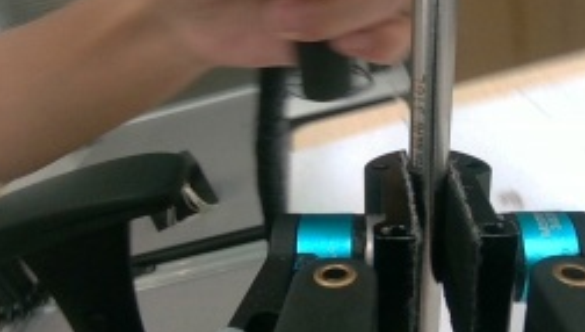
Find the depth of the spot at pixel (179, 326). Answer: ~1.33 metres.
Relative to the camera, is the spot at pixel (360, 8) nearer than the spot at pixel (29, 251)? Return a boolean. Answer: True
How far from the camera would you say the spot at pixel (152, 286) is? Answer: ~1.50 metres.
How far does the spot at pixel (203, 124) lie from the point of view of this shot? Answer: ~2.60 metres.
